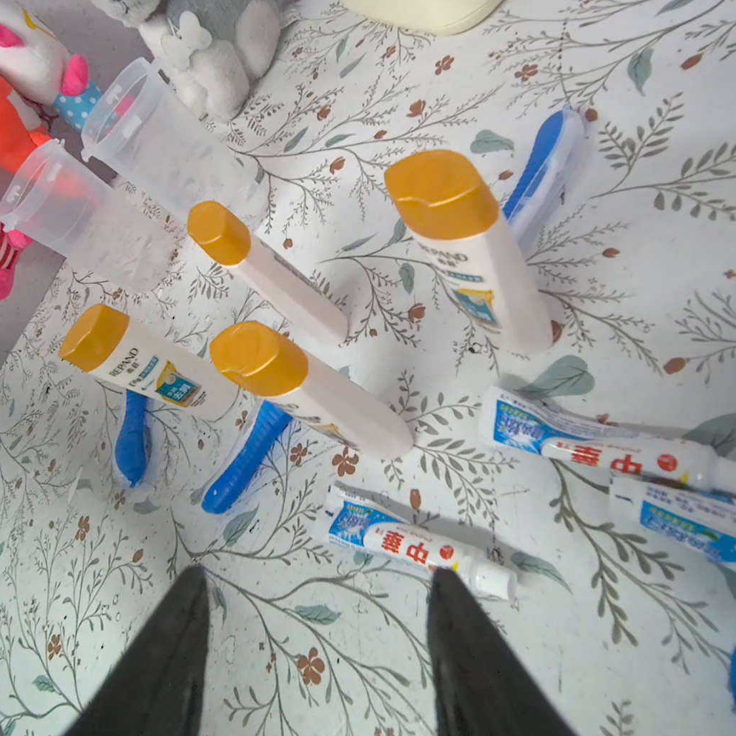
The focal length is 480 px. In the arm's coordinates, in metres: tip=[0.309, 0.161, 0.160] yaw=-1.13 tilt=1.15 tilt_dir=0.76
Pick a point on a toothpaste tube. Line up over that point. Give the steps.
Toothpaste tube: at (409, 543)
Going straight down, the gripper lands at: (524, 637)
Gap right in the image ≈ -0.038 m
Gap up in the image ≈ 0.034 m
Image right, in the arm's axes = (cos(yaw), sin(yaw)) = (cos(-1.13), sin(-1.13)) = (0.427, -0.904)
Image up, in the arm's axes = (-sin(yaw), cos(yaw)) = (0.904, 0.427)
Move = gap right · image right + gap up · image up = -0.038 · (0.427, -0.904) + 0.034 · (0.904, 0.427) = (0.015, 0.049) m
Target = tip + move = (0.309, 0.161) + (0.015, 0.049) = (0.324, 0.210) m
Length of the move = √(0.015² + 0.049²) = 0.051 m
Already lined up (within 0.02 m)? 0.051 ≥ 0.02, so no
